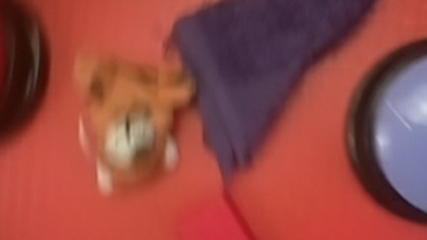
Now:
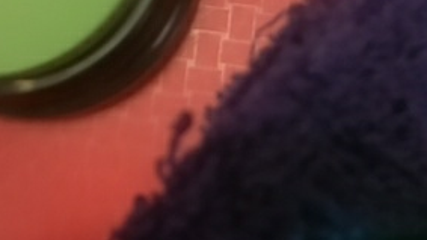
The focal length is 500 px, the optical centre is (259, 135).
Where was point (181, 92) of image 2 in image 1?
out of view
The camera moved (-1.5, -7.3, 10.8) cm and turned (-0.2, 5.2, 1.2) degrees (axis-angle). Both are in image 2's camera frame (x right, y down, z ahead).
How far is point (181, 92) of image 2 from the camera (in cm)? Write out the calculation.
Same point in image 1: out of view, so can't triangulate
Estimated depth ≈ 13.9 cm
